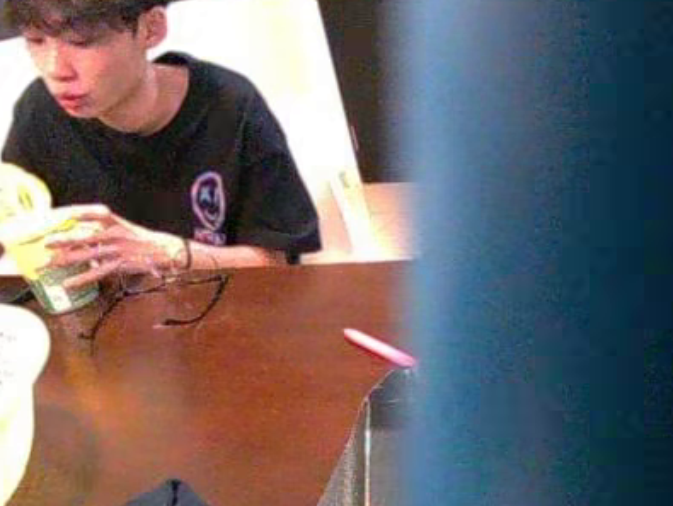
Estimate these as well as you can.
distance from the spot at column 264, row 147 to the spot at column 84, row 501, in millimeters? 591 mm
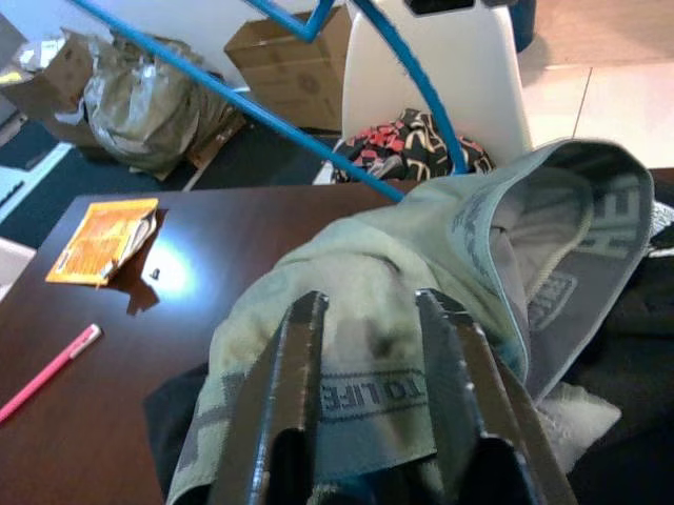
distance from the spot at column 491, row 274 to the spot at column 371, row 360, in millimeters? 45 mm
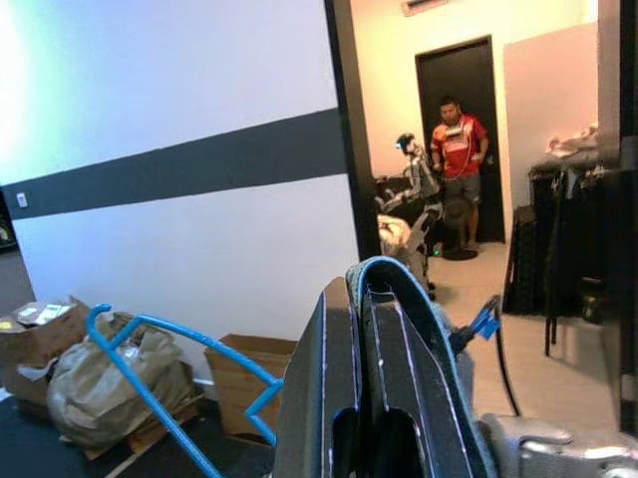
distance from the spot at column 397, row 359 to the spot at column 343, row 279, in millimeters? 29 mm
